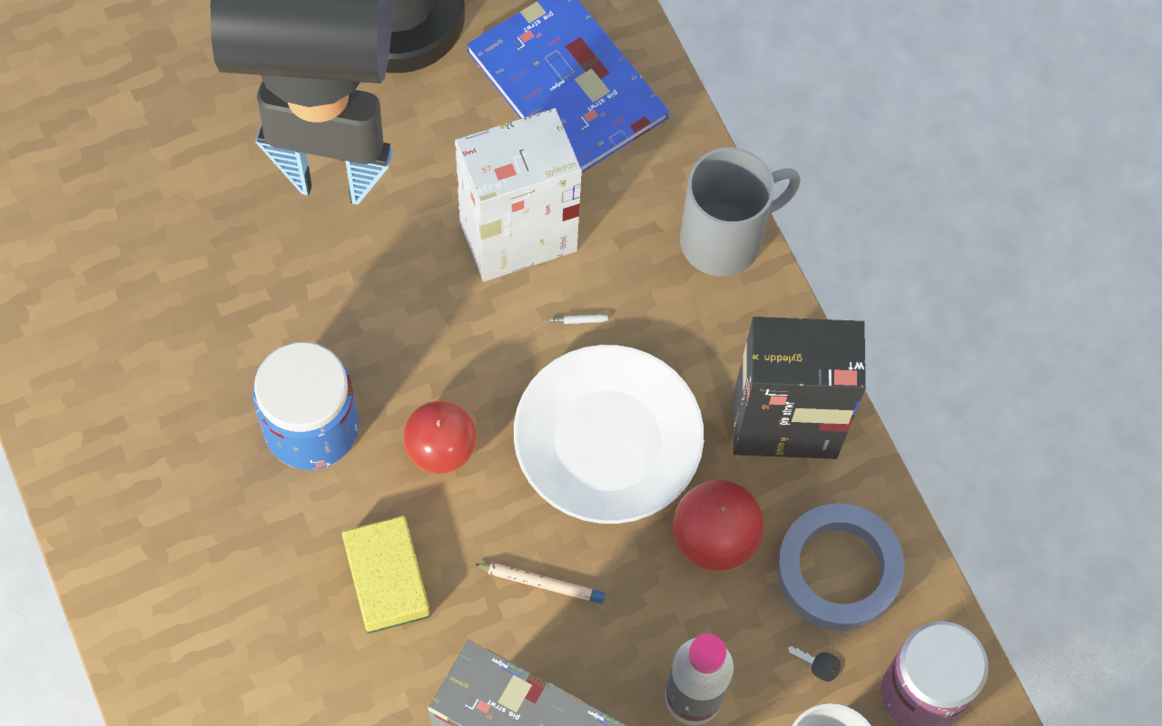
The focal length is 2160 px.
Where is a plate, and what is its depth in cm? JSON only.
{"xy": [608, 434], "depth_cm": 198.2}
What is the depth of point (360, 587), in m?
1.894
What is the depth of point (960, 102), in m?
2.906
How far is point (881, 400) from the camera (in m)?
2.740
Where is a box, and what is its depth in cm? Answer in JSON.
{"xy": [798, 387], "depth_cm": 182.0}
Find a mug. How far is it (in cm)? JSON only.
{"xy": [730, 198], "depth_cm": 206.3}
